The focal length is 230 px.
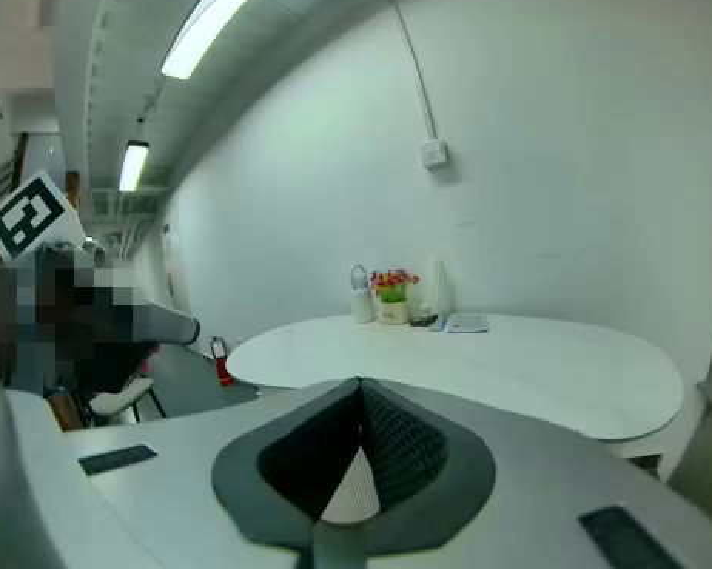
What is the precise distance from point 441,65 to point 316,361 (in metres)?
1.104

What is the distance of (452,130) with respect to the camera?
0.686m

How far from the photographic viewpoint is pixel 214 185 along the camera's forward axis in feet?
5.697

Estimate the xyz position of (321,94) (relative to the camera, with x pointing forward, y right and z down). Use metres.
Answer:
(0.964, -0.183, -0.948)

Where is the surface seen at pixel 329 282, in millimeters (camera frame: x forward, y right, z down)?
(1139, -132, -7)

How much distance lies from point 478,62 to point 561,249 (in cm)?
71.0

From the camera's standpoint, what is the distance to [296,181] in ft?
3.800

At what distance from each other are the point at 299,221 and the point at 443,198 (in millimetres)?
743

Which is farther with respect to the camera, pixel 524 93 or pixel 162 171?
pixel 162 171

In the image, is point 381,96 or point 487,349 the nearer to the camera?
point 487,349

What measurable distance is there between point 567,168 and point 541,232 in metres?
0.218

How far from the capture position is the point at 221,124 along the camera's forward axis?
1588 mm

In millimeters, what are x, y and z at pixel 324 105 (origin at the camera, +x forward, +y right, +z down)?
(968, -163, -878)

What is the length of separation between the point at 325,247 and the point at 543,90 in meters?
1.075

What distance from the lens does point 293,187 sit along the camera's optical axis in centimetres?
117.8

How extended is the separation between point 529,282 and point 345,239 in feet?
2.436

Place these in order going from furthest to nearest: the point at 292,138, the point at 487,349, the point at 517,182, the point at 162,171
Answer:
the point at 162,171, the point at 292,138, the point at 517,182, the point at 487,349

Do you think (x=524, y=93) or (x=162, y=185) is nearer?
(x=524, y=93)

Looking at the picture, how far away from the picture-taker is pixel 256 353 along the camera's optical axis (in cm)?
70.4

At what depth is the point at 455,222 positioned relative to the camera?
2.469ft

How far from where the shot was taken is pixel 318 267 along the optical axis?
116.5 cm

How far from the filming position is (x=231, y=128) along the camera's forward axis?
1488 mm

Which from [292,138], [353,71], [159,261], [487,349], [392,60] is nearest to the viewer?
[487,349]
